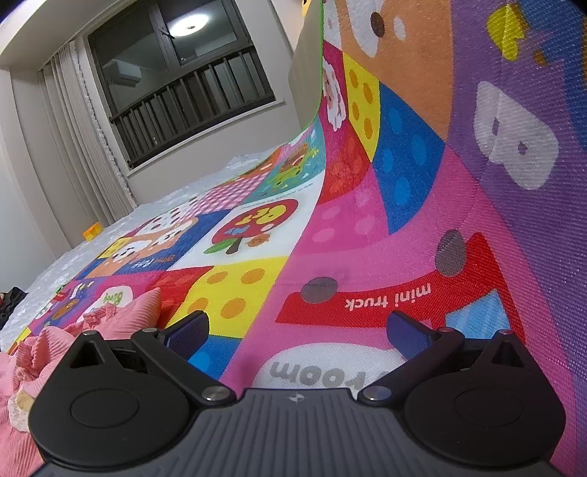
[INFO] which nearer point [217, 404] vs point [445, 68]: point [217, 404]
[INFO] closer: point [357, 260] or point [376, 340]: point [376, 340]
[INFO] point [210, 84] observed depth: 185.2 cm
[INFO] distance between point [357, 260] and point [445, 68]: 14.5 cm
